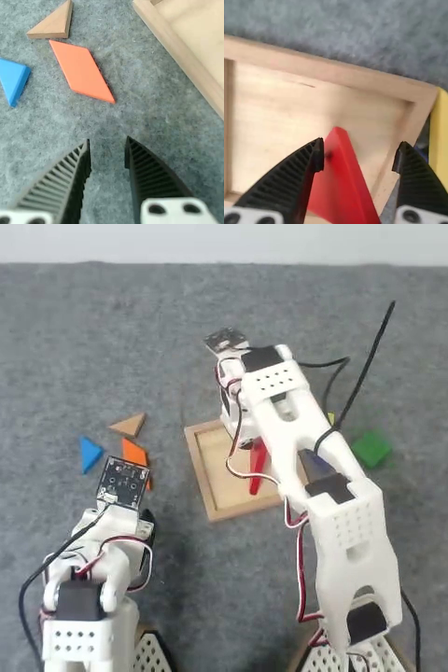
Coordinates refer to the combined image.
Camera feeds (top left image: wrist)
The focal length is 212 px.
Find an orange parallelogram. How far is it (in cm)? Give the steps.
Pixel: (81, 70)
Endpoints: (66, 79), (96, 64)
Size in pixels = √((96 − 66)² + (79 − 64)²) = 34 px
Actual size ≈ 2.6 cm
Distance = focal length × actual size / size in pixels = 212 × 2.6 / 34 = 16.2 cm
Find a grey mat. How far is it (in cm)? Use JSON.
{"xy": [158, 121], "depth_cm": 15.9}
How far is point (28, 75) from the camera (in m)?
0.18
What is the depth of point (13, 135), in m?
0.17
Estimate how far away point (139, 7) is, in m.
0.16
